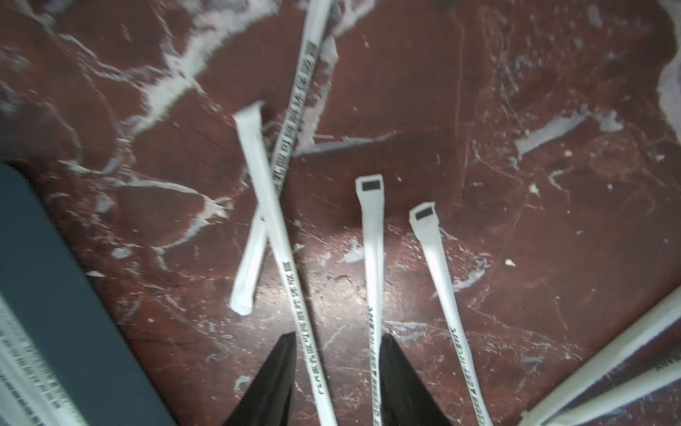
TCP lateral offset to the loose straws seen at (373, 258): 2.1 centimetres to the right
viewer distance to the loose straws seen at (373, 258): 14.2 centimetres
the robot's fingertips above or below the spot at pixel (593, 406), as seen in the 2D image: above
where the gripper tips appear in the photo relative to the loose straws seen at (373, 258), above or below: below
